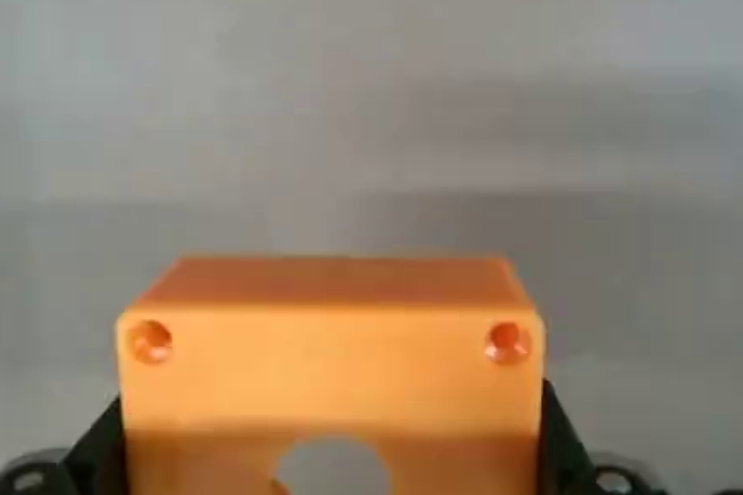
1. Tell me how far the end effector's fingertips are from the round-holed orange button box located at (330, 405). I need it in cm.
Roughly 4 centimeters.
